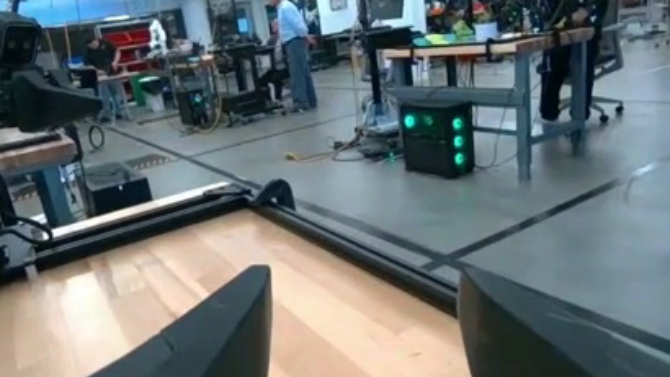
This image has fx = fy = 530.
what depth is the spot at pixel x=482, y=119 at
4.32 metres
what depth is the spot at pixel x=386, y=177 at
4.08 metres
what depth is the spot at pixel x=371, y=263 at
0.56 metres
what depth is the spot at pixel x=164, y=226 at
0.77 metres
